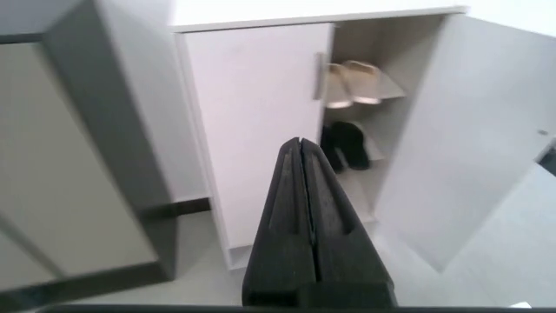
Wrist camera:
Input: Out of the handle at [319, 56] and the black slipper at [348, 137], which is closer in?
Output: handle
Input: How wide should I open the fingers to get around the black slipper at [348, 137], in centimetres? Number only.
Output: 7.6
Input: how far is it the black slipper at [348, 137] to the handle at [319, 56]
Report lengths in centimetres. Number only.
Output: 37.6
